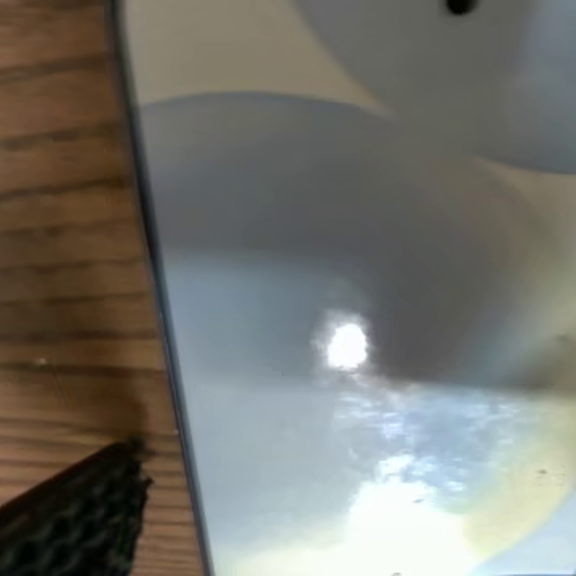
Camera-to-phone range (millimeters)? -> 69
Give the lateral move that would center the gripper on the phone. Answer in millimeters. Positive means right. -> 13
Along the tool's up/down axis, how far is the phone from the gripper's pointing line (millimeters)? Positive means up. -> 55
